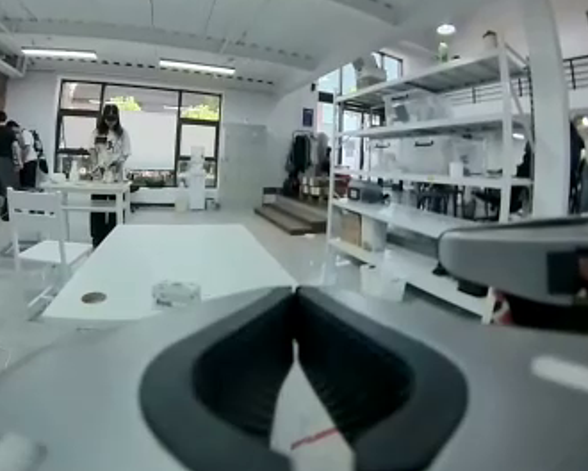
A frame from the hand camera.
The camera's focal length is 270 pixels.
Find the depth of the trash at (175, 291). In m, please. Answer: Maybe 0.584 meters.
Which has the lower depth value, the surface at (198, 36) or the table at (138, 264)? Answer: I'd say the table at (138, 264).
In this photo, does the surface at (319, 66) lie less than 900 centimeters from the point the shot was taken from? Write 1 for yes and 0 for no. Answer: 1
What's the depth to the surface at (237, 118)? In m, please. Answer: Maybe 4.918 meters.
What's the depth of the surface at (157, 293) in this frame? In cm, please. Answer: I'd estimate 58.4 centimeters.
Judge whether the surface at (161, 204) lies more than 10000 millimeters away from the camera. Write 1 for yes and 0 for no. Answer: 0
